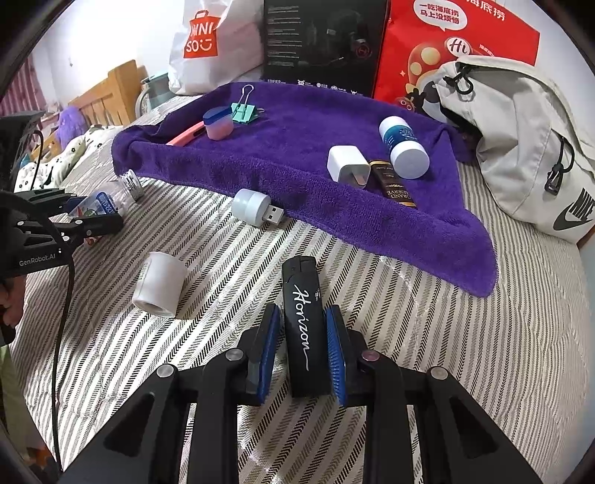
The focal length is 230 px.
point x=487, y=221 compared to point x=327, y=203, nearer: Point x=327, y=203
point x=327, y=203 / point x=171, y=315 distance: 119 mm
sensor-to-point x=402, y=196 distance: 164 mm
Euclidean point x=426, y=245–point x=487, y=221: 126 mm
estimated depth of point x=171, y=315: 117 mm
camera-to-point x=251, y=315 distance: 125 mm
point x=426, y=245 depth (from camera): 128 mm
